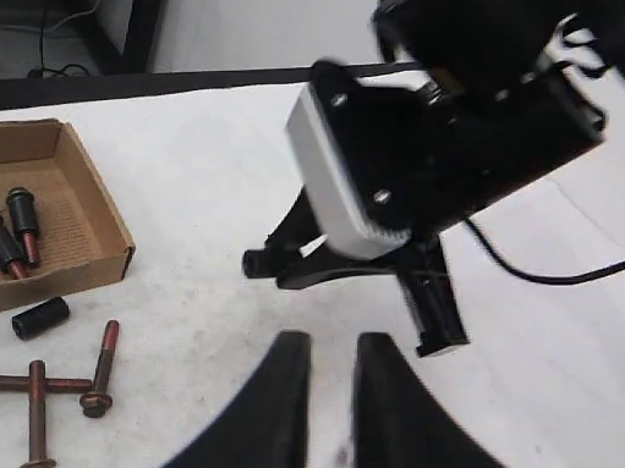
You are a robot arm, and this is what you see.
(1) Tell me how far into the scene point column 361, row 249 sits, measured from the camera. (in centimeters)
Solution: Maybe 24.4 cm.
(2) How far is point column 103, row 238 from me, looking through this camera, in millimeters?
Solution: The depth is 492 mm.
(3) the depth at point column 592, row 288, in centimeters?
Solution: About 70.0 cm from the camera.
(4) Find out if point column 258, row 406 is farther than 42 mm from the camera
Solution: yep
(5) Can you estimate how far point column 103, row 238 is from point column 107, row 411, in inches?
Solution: ~5.6 in
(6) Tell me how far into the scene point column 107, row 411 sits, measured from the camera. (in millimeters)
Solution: Point column 107, row 411 sits about 411 mm away.
